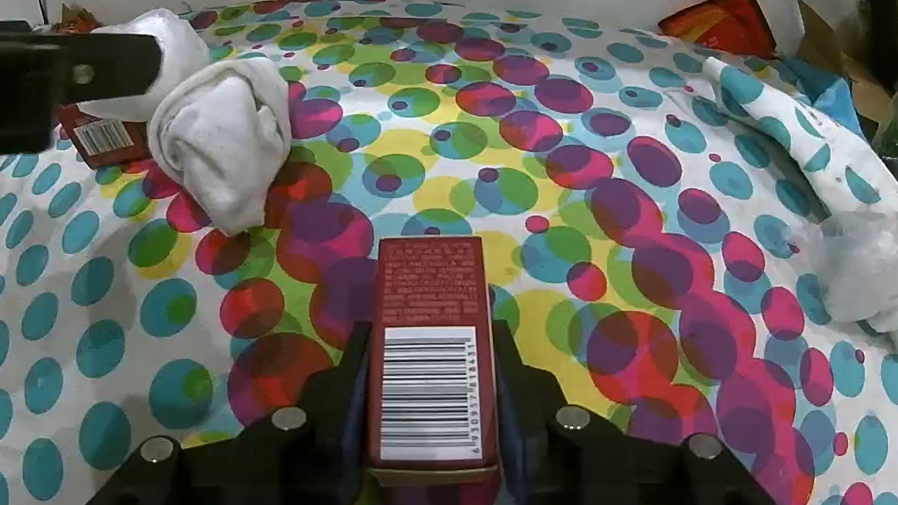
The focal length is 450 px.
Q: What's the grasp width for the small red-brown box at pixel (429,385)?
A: 28 millimetres
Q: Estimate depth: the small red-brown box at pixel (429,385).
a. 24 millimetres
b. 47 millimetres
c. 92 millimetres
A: c
